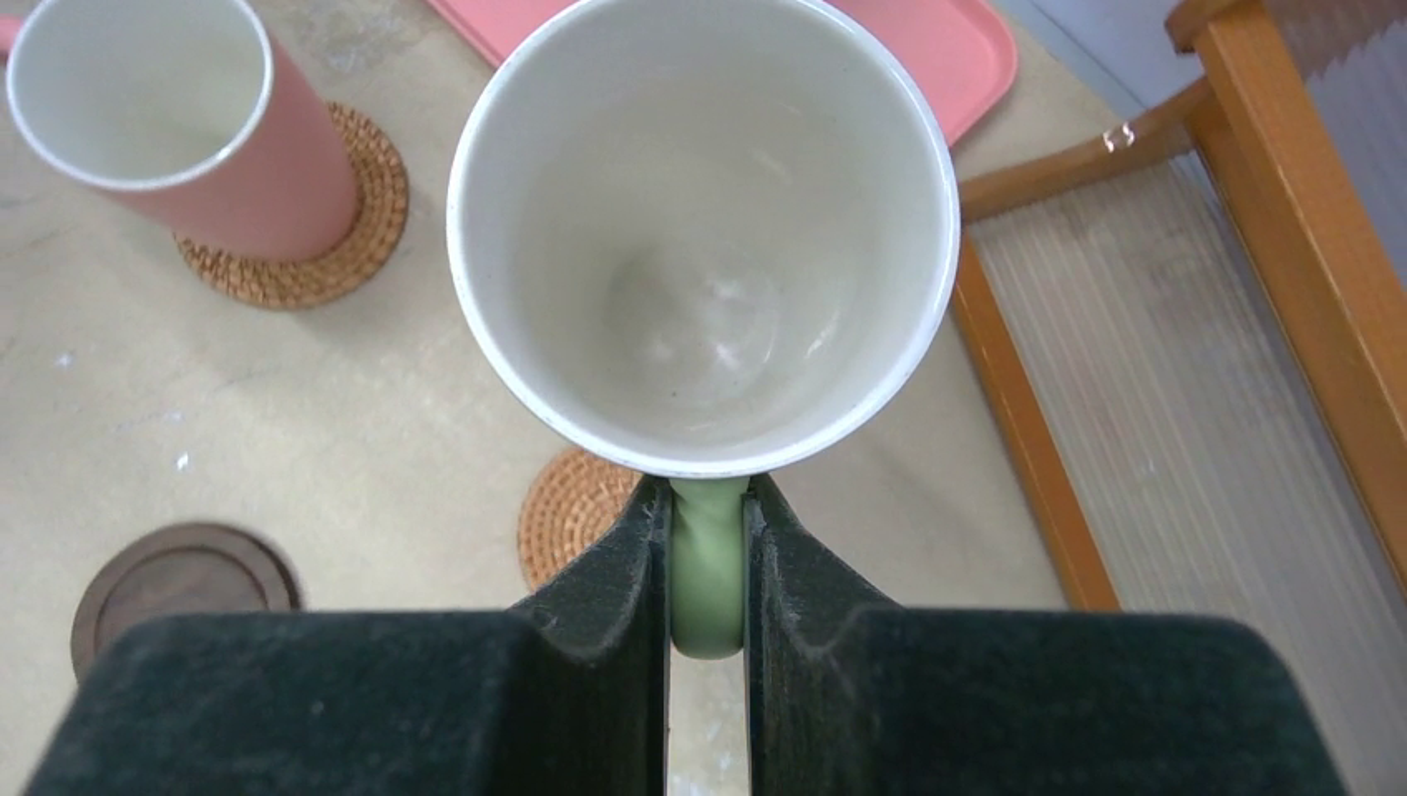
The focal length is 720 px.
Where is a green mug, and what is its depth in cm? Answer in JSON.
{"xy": [704, 232], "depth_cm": 16.8}
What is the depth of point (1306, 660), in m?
0.36
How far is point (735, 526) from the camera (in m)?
0.13
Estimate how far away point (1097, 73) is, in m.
0.41
